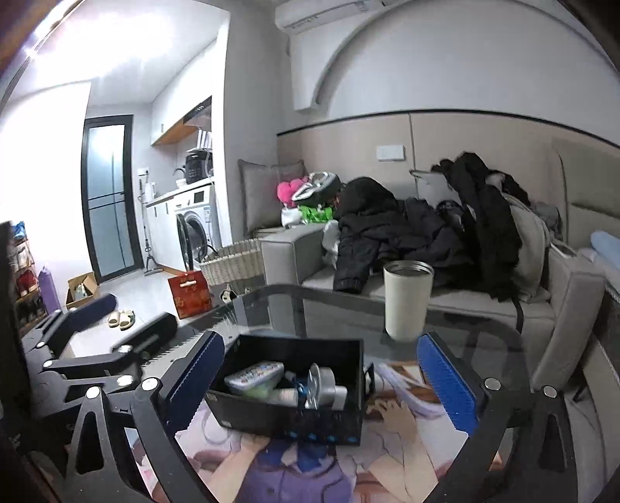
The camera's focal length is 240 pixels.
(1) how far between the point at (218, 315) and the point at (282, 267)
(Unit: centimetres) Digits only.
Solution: 42.4
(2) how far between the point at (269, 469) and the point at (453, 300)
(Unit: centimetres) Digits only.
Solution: 70.3
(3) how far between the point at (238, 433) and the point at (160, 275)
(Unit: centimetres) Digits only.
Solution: 272.6
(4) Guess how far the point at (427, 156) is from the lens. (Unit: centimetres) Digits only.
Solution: 117.0
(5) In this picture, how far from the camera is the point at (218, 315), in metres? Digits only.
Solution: 0.548
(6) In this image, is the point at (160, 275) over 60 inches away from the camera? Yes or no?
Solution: yes
